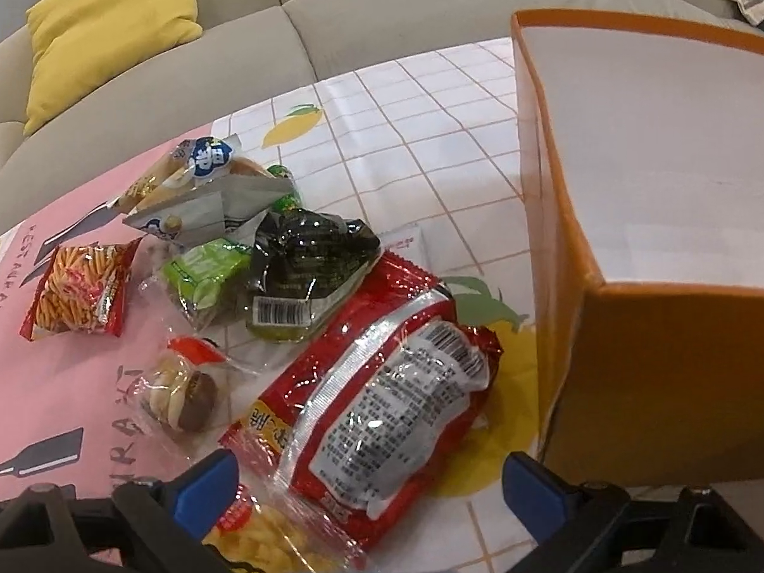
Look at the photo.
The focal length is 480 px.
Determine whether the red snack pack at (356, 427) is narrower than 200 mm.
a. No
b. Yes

b

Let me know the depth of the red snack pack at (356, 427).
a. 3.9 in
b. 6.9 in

b

